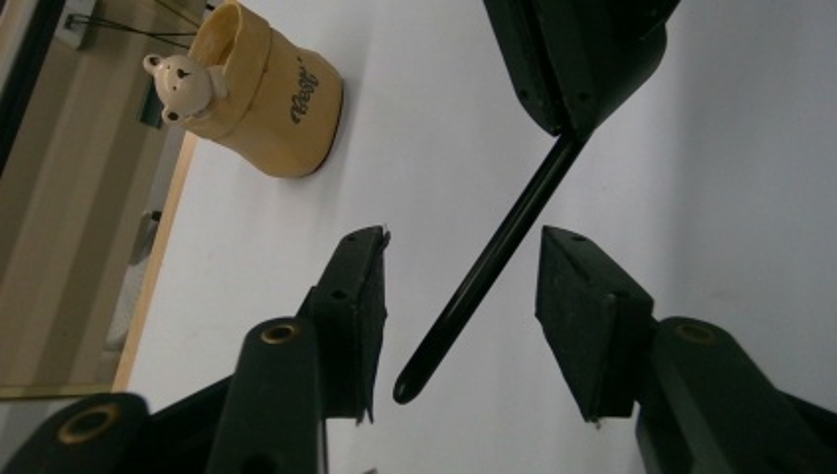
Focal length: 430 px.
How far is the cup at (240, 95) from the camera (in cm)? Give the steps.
Real size ≈ 7.3 cm
Opposite edges: (217, 142), (274, 30)
Size in the image = √((274 − 217)² + (142 − 30)²) = 126 px
Depth = focal length × real size / size in the image = 430 × 7.3 / 126 = 24.9 cm
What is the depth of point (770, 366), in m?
0.121
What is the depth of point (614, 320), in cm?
6.8
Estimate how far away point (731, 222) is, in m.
0.135
